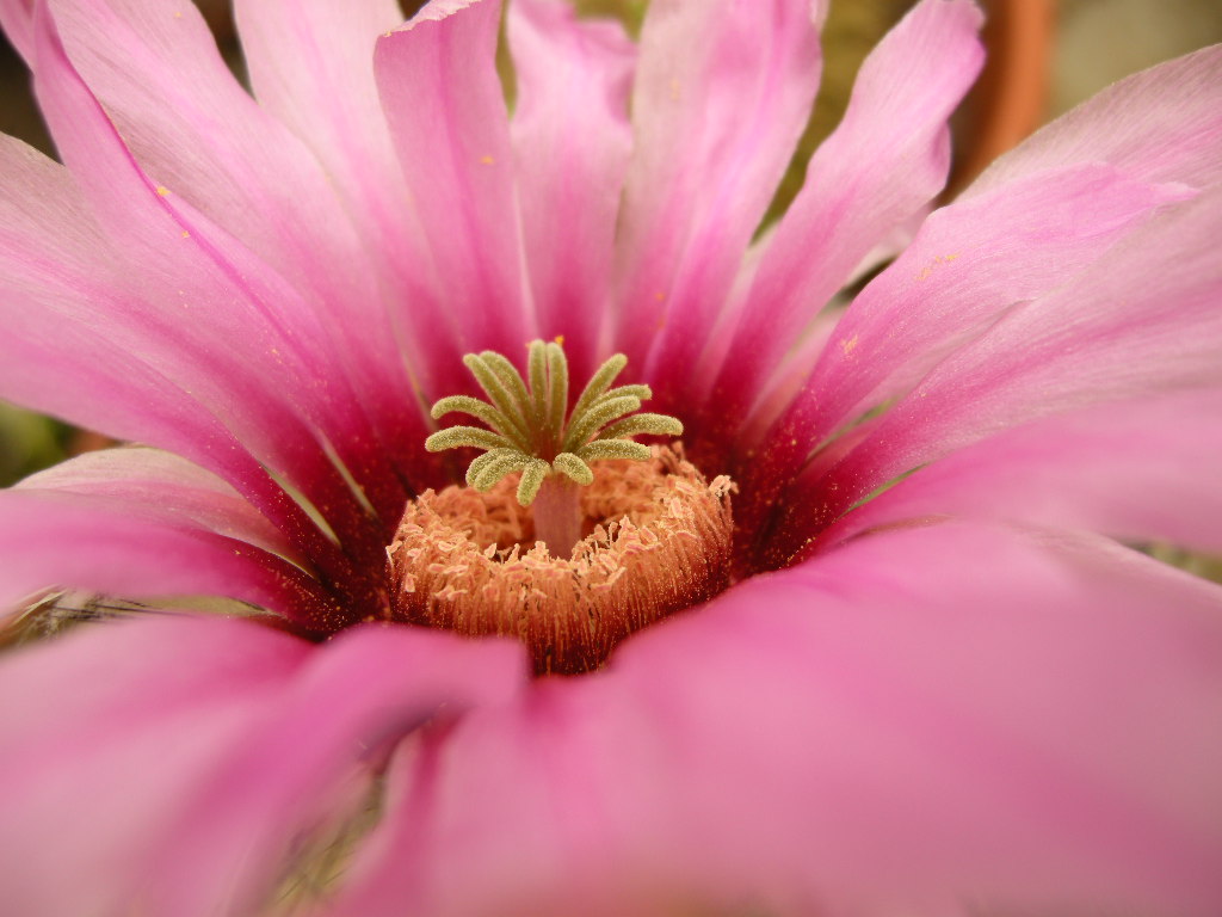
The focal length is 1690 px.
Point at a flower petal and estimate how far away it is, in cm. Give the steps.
Pixel: (221, 305)
Endpoints: (38, 66), (390, 524)
Size in the image = √((390 - 38)² + (524 - 66)²) = 578 px
True size ≈ 3.2 cm
Depth = focal length × true size / size in the image = 1690 × 3.2 / 578 = 9.4 cm
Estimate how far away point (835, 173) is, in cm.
10.1
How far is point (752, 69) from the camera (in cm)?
10.6
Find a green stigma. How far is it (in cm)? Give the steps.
Pixel: (544, 419)
Endpoints: (426, 439), (676, 419)
Size in the image = √((676 - 426)² + (439 - 419)²) = 251 px
True size ≈ 1.5 cm
Depth = focal length × true size / size in the image = 1690 × 1.5 / 251 = 10.1 cm
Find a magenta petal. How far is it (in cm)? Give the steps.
Pixel: (964, 285)
Endpoints: (773, 457), (1122, 174)
Size in the image = √((1122 - 773)² + (457 - 174)²) = 449 px
True size ≈ 2.4 cm
Depth = focal length × true size / size in the image = 1690 × 2.4 / 449 = 9.0 cm
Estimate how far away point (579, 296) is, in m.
0.112
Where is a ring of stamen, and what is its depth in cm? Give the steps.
Pixel: (578, 591)
Endpoints: (393, 586), (732, 535)
Size in the image = √((732 - 393)² + (586 - 535)²) = 343 px
True size ≈ 2.0 cm
Depth = focal length × true size / size in the image = 1690 × 2.0 / 343 = 9.9 cm
